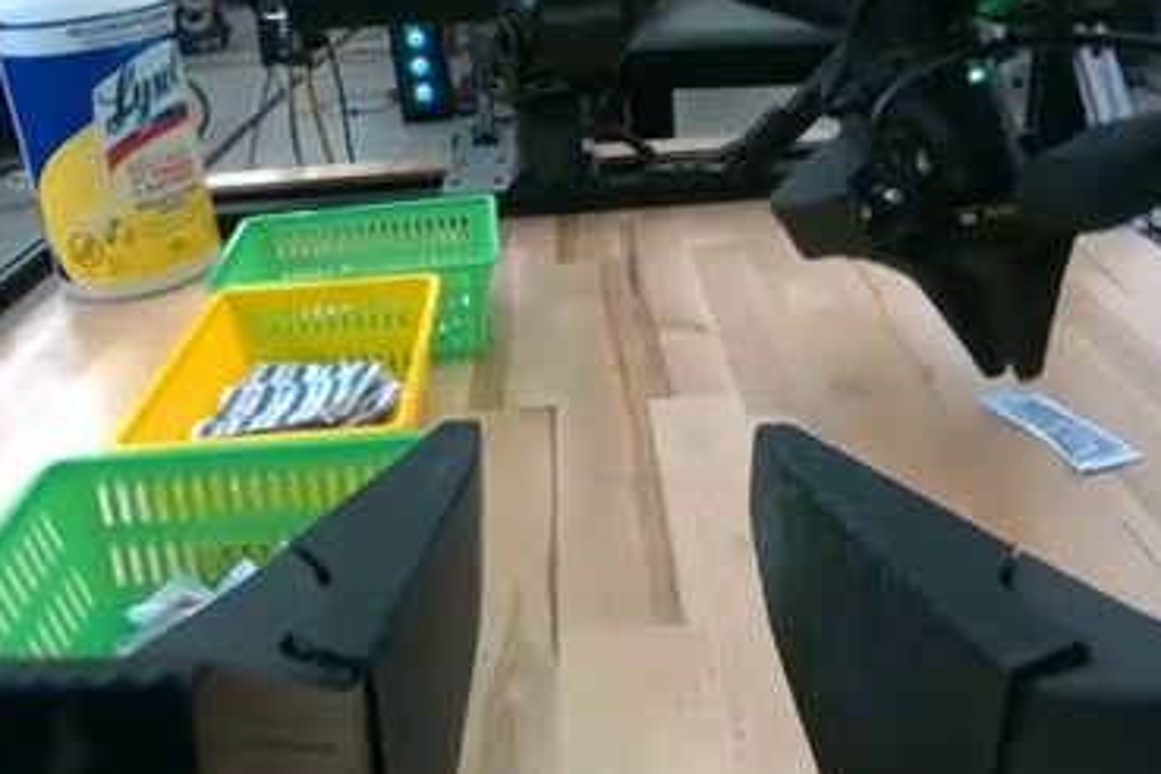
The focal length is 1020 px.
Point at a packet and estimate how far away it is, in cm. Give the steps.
Position in the image: (1061, 429)
Endpoints: (991, 391), (1120, 468)
Span in the image = sqrt((1120 - 991)^2 + (468 - 391)^2) = 150 px
Real span ≈ 7.3 cm
Depth = focal length * real span / span in the image = 1020 * 7.3 / 150 = 49.6 cm
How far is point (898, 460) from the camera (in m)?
0.47
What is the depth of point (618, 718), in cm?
33.8
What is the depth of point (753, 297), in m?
0.64
